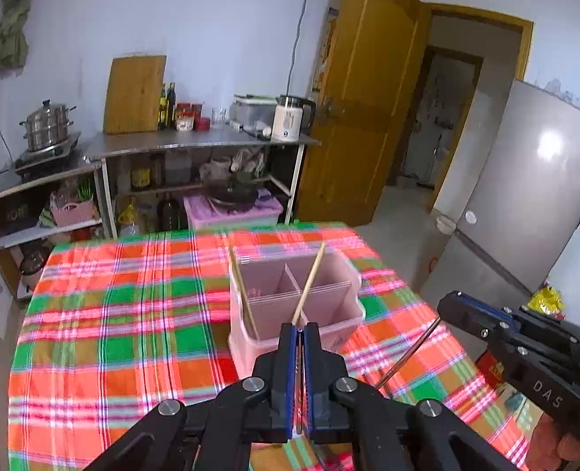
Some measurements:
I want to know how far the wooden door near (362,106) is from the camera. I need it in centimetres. 155.8 centimetres
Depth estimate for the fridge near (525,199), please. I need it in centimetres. 75.3 centimetres
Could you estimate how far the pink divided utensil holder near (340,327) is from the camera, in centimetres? 28.5 centimetres
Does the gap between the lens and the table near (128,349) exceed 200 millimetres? yep
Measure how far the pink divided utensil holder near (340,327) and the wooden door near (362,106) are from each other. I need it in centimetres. 162.9 centimetres
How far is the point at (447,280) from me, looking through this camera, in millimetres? 1117 millimetres
